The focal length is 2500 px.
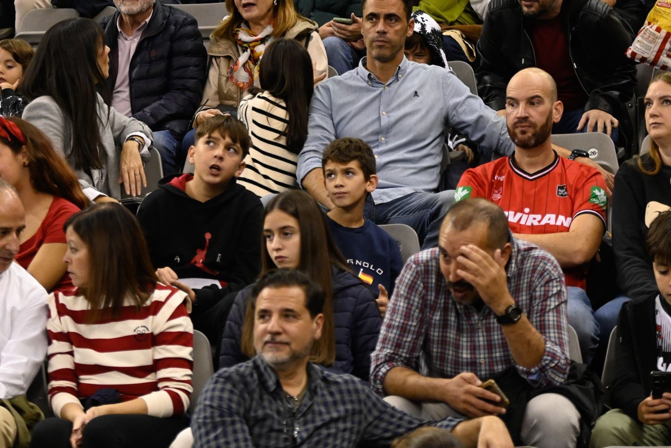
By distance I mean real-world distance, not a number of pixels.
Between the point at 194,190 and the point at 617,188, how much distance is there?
1.52 m

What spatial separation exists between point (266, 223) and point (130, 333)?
63cm

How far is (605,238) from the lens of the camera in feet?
30.5

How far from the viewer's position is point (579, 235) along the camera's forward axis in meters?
8.69

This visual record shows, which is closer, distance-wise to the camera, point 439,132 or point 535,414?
point 535,414

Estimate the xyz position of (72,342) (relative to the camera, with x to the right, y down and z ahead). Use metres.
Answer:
(-0.79, 0.36, 7.55)

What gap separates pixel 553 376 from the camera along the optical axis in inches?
272

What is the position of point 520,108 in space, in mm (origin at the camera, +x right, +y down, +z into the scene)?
(670, -418, 9067)

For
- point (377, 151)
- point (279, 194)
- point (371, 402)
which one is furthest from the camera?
point (377, 151)

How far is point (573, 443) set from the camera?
6.91 metres

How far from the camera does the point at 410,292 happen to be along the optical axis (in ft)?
23.4

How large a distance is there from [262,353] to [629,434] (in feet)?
4.14

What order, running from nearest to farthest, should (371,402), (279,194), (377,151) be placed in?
(371,402), (279,194), (377,151)

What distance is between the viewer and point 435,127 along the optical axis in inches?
406

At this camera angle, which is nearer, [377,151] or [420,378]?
[420,378]

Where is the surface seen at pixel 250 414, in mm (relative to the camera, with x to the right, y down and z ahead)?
(-222, 496, 6503)

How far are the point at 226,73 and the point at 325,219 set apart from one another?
3.23 meters

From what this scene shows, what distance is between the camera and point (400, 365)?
281 inches

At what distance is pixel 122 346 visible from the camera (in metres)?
7.46

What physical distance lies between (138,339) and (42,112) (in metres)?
2.37

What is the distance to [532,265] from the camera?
7078mm

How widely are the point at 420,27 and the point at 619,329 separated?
3.66 meters

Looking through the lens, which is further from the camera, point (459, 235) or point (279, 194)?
point (279, 194)
